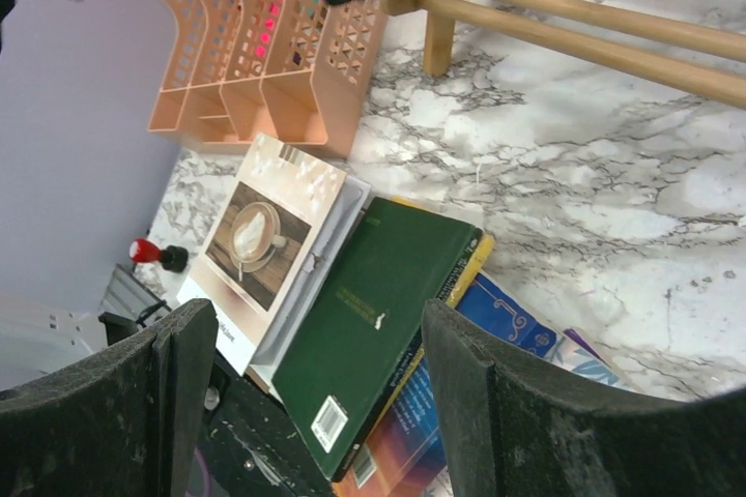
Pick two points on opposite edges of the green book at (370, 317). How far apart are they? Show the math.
Actual size ≈ 21.5 cm
Endpoints: (304, 441), (428, 212)
Apparent size = √((428 − 304)² + (441 − 212)²) = 260 px
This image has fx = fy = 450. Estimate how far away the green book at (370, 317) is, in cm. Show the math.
Depth = focal length × actual size ÷ apparent size = 450 × 21.5 ÷ 260 = 37.2 cm
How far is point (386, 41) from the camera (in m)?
0.53
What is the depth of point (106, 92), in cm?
71.7
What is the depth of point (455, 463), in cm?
10.8
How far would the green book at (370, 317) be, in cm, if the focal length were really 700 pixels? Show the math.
Depth = focal length × actual size ÷ apparent size = 700 × 21.5 ÷ 260 = 57.9 cm
